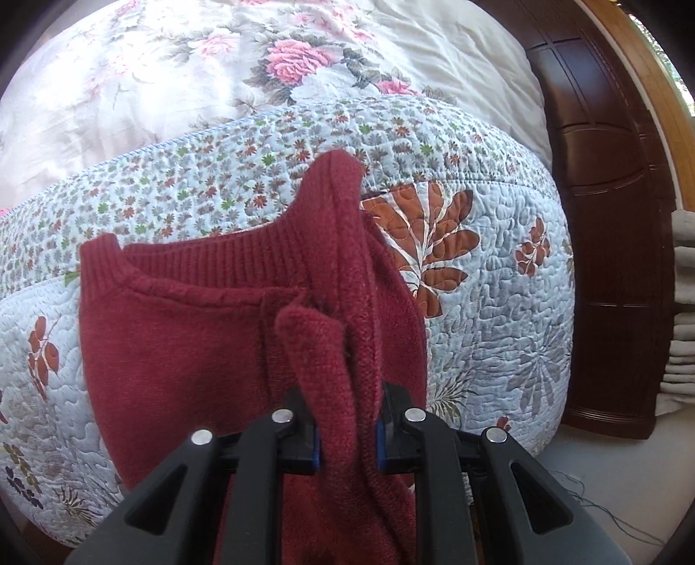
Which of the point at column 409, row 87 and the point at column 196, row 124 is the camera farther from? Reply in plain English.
Looks like the point at column 409, row 87.
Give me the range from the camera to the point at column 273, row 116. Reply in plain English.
The depth is 24.9 cm.
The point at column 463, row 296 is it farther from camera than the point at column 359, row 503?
Yep.
